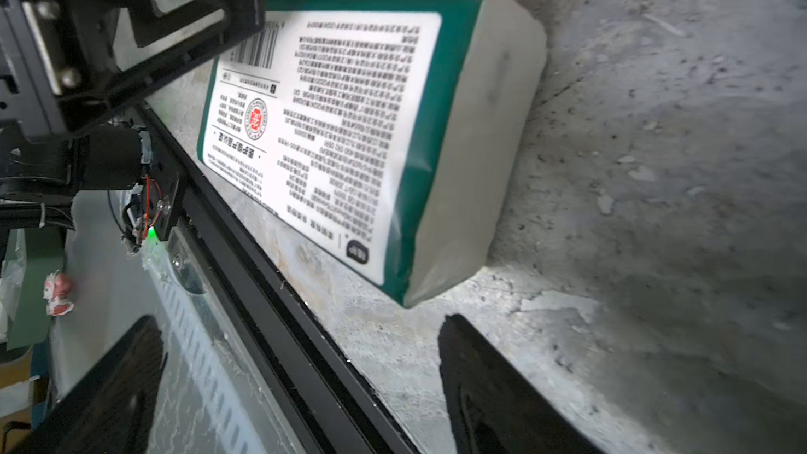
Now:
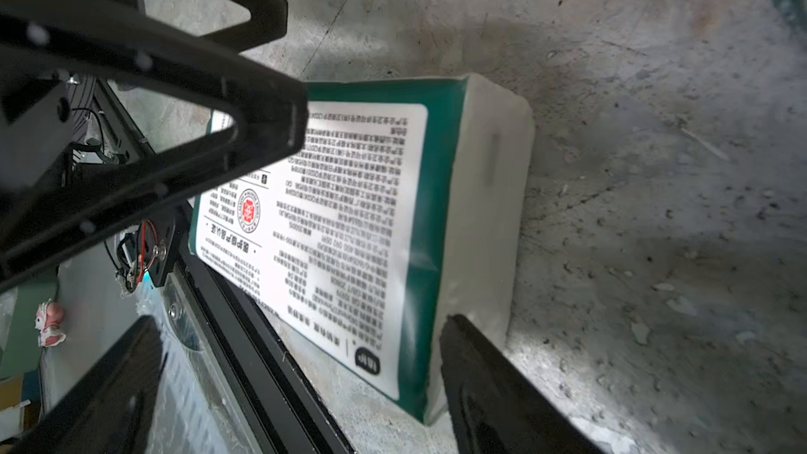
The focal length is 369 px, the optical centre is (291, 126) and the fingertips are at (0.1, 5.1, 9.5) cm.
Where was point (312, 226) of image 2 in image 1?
[316, 132]
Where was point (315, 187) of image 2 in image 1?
[322, 95]
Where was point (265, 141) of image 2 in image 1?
[242, 23]
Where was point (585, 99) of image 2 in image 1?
[559, 1]
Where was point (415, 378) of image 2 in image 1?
[399, 266]
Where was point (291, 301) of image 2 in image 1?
[290, 201]
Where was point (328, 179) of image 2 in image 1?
[336, 87]
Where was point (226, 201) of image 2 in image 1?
[234, 111]
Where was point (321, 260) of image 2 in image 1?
[322, 163]
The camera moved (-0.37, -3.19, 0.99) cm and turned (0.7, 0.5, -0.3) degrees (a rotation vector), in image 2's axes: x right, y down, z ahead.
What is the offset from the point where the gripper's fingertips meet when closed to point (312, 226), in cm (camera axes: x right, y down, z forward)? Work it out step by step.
Match in image 1: (316, 132)
Lens distortion: small
With the camera's turn undone = (316, 132) rotated by (-0.7, -0.5, 0.3) degrees = (313, 137)
Disparity in y = 137 − 226 = -89 px
Pixels from centre = 137 − 126 = 11 px
Depth = (focal length × move down − pixels from centre × move ahead) ÷ disparity = (369 × (-3.19) − 11 × 0.99) ÷ (-89) = (-1177.11 − 10.89) ÷ (-89) = -1188 ÷ (-89) = 13.3 cm
Right of the camera ≈ 0.8 cm
Down from the camera ≈ 3.4 cm
Offset = (right, down, depth) − fingertips = (0.8, 3.4, 13.3) − (0.1, 5.1, 9.5) = (0.7, -1.7, 3.8) cm
Is that point where the fingertips would close? no
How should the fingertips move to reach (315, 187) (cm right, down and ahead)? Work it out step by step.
Match in image 1: (322, 95)
Lens distortion: small
With the camera's turn undone = (322, 95) rotated by (-0.7, -0.5, 0.3) degrees = (319, 100)
Disparity in y = 100 − 187 = -87 px
Pixels from centre = 100 − 126 = -26 px
Depth = (focal length × move down − pixels from centre × move ahead) ÷ disparity = (369 × (-3.19) − (-26) × 0.99) ÷ (-87) = (-1177.11 − (-25.74)) ÷ (-87) = -1151.37 ÷ (-87) = 13.2 cm
Right of the camera = (x − centre x) × depth ÷ focal length = (315 − 291) × 13.2 ÷ 369 = 0.9 cm
Down from the camera = (y − centre y) × depth ÷ focal length = (187 − 126) × 13.2 ÷ 369 = 2.2 cm
Offset = (right, down, depth) − fingertips = (0.9, 2.2, 13.2) − (0.1, 5.1, 9.5) = (0.8, -2.9, 3.7) cm
Is that point where the fingertips would close? no
